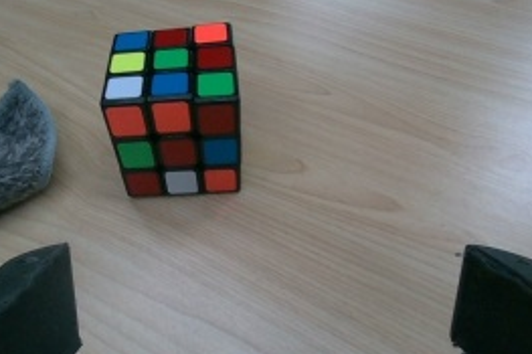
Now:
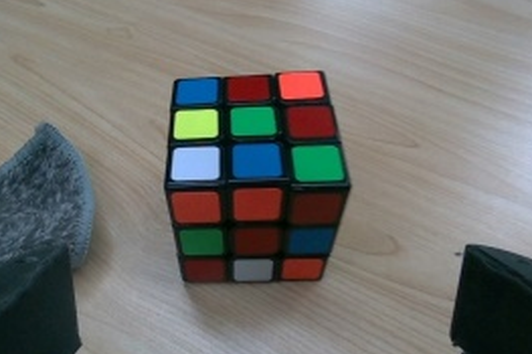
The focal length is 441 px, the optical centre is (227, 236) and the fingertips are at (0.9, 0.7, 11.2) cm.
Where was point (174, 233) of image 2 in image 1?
[114, 147]
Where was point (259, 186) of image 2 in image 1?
[170, 101]
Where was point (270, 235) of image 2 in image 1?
[188, 146]
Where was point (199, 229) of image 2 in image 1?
[132, 142]
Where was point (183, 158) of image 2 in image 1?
[115, 85]
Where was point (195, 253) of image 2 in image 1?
[133, 166]
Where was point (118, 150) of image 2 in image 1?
[81, 106]
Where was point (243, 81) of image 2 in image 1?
[167, 33]
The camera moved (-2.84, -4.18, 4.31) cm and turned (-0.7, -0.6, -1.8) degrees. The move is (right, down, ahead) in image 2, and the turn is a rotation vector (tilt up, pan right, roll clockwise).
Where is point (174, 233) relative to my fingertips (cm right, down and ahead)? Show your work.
Match in image 1: (114, 147)
Lens distortion: small
Without the rotation = (114, 147) rotated by (0.7, 0.6, 1.8) degrees = (122, 138)
Disparity in y = 138 - 233 = -95 px
Pixels from centre = 138 - 236 = -98 px
Depth = (focal length * move down - pixels from centre * move ahead) / disparity = (441 * (-4.18) - (-98) * 4.31) / (-95) = (-1843.38 - (-422.38)) / (-95) = -1421 / (-95) = 15.0 cm
Right of the camera = (x - centre x) * depth / focal length = (174 - 227) * 15.0 / 441 = -1.8 cm
Down from the camera = (y - centre y) * depth / focal length = (233 - 236) * 15.0 / 441 = -0.1 cm
From the fingertips = (right, down, depth) - fingertips = (-1.8, -0.1, 15.0) - (0.9, 0.7, 11.2) = (-2.7, -0.8, 3.8) cm
Would the fingertips close on that exact spot? no
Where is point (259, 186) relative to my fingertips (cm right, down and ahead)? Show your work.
Match in image 1: (170, 101)
Lens distortion: small
Without the rotation = (170, 101) rotated by (0.7, 0.6, 1.8) degrees = (179, 94)
Disparity in y = 94 - 186 = -92 px
Pixels from centre = 94 - 236 = -142 px
Depth = (focal length * move down - pixels from centre * move ahead) / disparity = (441 * (-4.18) - (-142) * 4.31) / (-92) = (-1843.38 - (-612.02)) / (-92) = -1231.36 / (-92) = 13.4 cm
Right of the camera = (x - centre x) * depth / focal length = (259 - 227) * 13.4 / 441 = 1.0 cm
Down from the camera = (y - centre y) * depth / focal length = (186 - 236) * 13.4 / 441 = -1.5 cm
From the fingertips = (right, down, depth) - fingertips = (1.0, -1.5, 13.4) - (0.9, 0.7, 11.2) = (0.1, -2.2, 2.2) cm
Would the fingertips close on that exact spot? no
